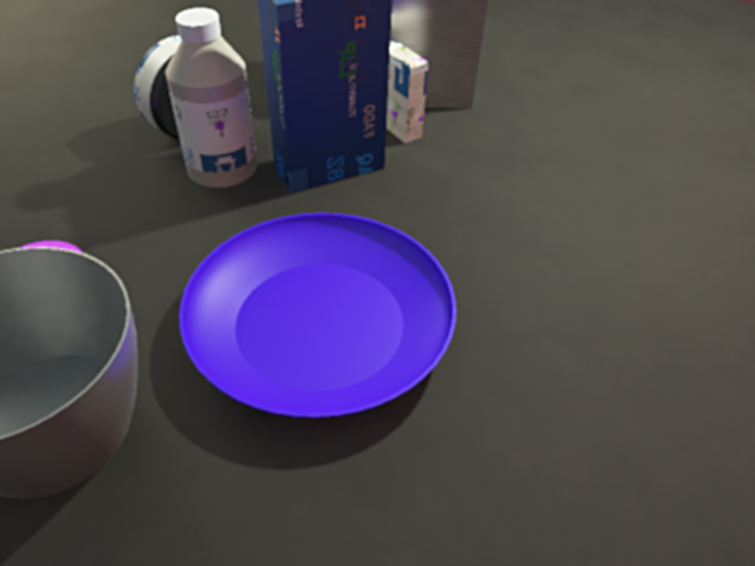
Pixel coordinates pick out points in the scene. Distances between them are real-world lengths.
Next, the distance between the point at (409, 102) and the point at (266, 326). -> Around 25 cm.
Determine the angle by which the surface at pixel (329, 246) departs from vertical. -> Around 64°.
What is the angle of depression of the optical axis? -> Around 45°.
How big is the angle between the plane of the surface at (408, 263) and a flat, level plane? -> Around 34°.
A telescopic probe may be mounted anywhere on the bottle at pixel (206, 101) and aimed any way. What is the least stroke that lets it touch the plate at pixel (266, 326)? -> Around 9 cm.
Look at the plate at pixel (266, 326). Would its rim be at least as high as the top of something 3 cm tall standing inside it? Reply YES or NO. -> NO.
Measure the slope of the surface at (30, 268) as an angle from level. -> Around 85°.
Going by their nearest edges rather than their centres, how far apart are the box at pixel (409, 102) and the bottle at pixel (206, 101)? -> Around 13 cm.
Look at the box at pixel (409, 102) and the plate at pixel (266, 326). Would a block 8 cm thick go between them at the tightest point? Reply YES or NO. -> YES.
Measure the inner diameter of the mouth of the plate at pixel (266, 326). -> Around 17 cm.
